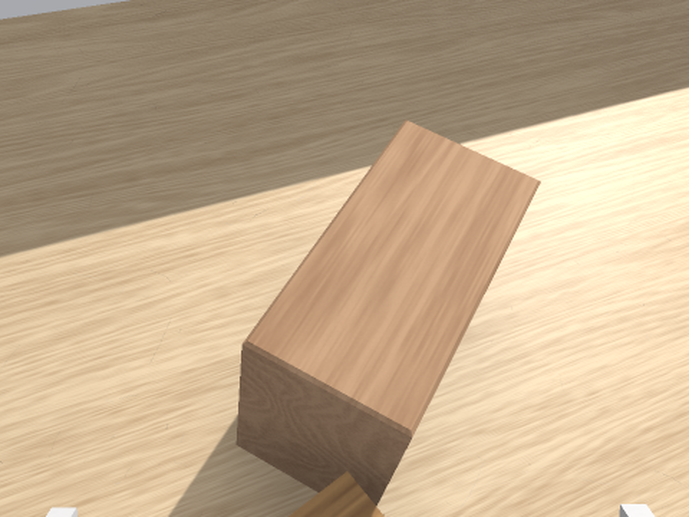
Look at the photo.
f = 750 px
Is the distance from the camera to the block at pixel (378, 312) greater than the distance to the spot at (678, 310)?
nope

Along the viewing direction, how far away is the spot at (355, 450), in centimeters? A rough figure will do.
25 cm

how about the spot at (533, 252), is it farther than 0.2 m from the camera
yep

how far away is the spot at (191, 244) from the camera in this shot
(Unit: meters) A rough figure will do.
0.35 m

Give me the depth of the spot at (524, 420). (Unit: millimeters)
321 mm

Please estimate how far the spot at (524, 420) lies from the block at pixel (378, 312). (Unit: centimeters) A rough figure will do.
11 cm

